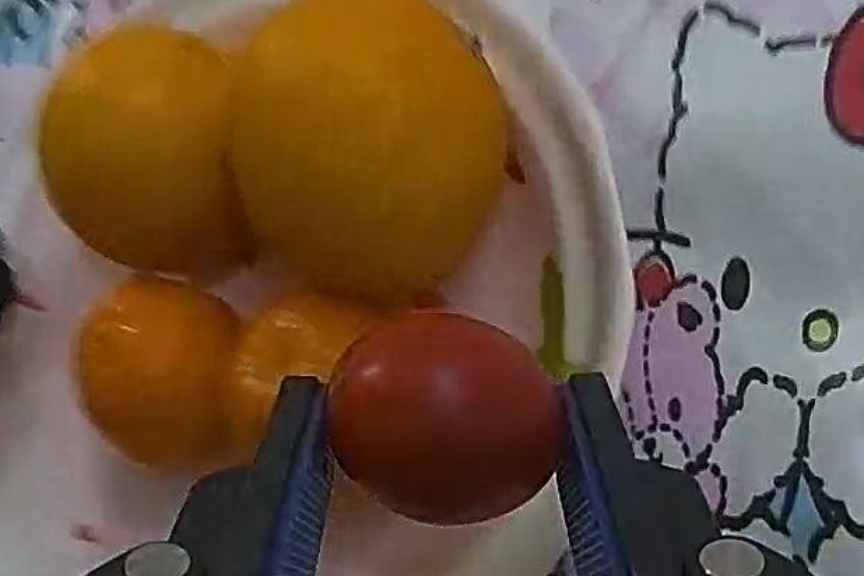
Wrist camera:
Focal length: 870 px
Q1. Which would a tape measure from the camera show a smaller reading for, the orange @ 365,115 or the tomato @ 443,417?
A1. the tomato

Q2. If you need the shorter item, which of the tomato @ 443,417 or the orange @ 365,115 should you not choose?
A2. the orange

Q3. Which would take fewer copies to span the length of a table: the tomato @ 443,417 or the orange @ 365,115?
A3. the orange

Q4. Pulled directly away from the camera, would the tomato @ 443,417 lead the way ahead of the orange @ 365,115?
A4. no

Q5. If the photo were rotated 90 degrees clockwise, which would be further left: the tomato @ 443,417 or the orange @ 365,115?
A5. the tomato

